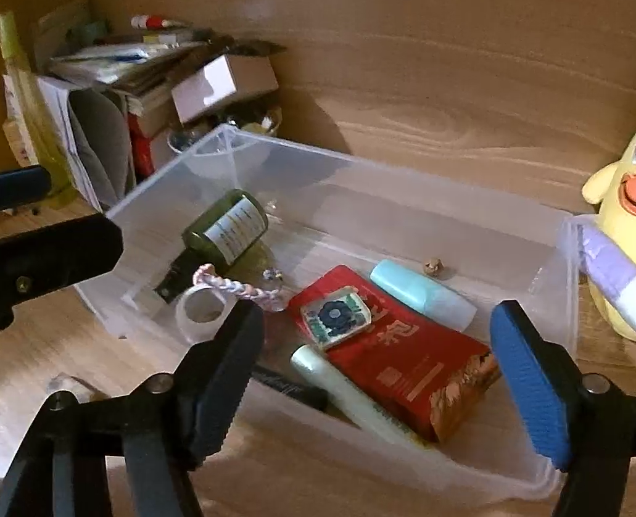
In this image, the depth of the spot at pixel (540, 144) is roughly 26.6 centimeters.
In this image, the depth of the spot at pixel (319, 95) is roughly 33.1 centimeters.
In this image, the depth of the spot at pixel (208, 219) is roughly 24.2 centimeters.
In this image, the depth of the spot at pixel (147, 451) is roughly 6.1 centimeters.
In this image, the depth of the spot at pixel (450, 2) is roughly 22.4 centimeters.
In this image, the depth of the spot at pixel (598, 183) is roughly 24.3 centimeters.
